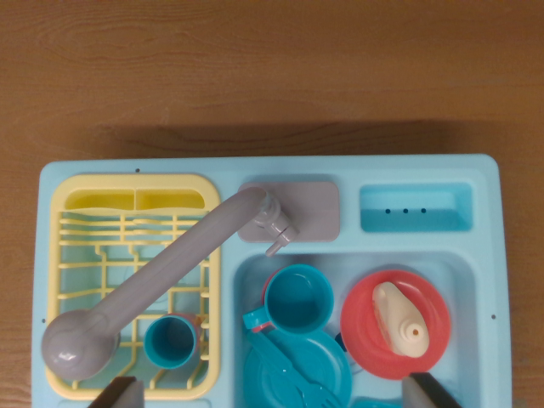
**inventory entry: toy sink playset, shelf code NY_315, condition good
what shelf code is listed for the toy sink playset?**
NY_315

**the surface at [192, 17] or the blue fork at [310, 395] nearer to camera**
blue fork at [310, 395]

**Give me the depth of the teal cup at [297, 299]. Measure in mm. Number only.**
469

**Quick one: the yellow drying rack at [85, 246] nearer the lens than the grey faucet at [161, 276]?**
nope

**What depth does the camera see the blue plate at [324, 358] at? Measure in mm. Number only.**
477

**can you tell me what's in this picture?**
a toy kitchen sink seen from above on a wooden surface, with a grey faucet, a yellow drying rack and some toy dishes in it.

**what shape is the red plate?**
round

